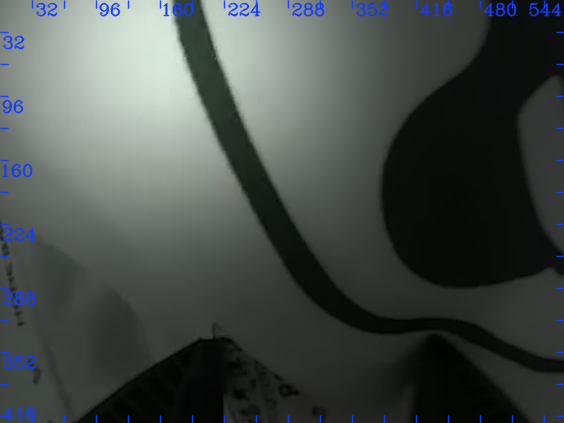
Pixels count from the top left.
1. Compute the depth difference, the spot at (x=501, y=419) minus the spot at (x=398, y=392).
approx. -3 centimeters
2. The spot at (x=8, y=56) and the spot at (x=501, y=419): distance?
approx. 10 centimeters
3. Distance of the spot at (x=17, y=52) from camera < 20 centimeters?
yep
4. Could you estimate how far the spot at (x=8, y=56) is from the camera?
approx. 12 centimeters
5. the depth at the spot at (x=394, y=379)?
approx. 14 centimeters
